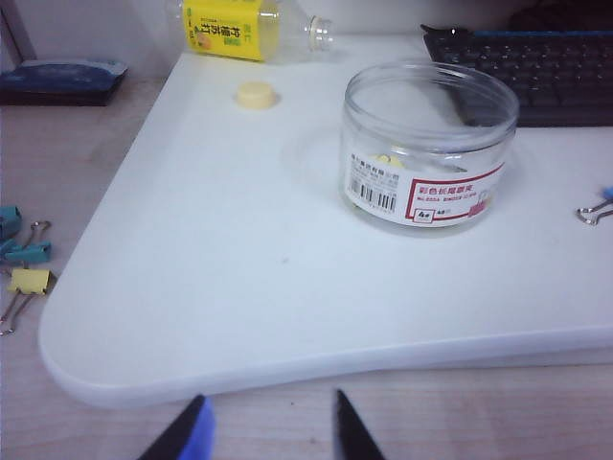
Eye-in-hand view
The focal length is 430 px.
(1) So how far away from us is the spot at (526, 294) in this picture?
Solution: Somewhere near 22.3 cm.
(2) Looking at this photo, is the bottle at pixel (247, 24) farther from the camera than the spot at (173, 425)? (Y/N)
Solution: Y
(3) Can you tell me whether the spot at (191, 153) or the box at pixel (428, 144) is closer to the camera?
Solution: That would be the box at pixel (428, 144).
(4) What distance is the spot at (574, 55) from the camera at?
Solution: Maybe 38.8 cm.
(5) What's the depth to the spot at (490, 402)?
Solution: 22.0 cm.
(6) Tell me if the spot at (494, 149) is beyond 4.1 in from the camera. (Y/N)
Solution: Y
